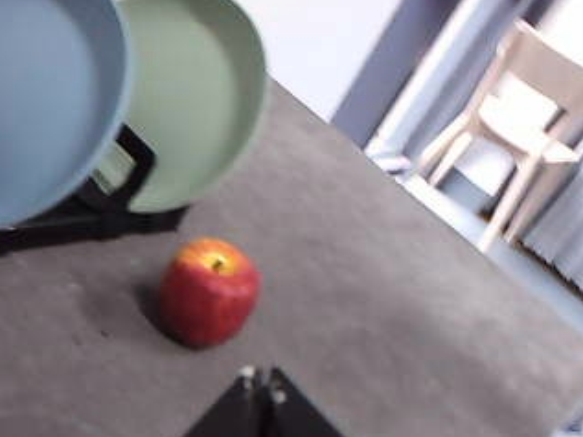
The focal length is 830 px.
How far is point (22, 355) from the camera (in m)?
0.511
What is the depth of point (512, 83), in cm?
327.9
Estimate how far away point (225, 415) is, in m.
0.112
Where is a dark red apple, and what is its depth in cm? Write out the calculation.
Location: (208, 291)
Edge pixels: (178, 339), (235, 249)
Size in pixels = √((235 - 178)² + (339 - 249)²) = 107 px
Actual size ≈ 7.6 cm
Depth = focal length · actual size / size in pixels = 830 · 7.6 / 107 = 59.0 cm
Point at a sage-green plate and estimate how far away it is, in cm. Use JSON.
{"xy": [197, 52], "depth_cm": 70.5}
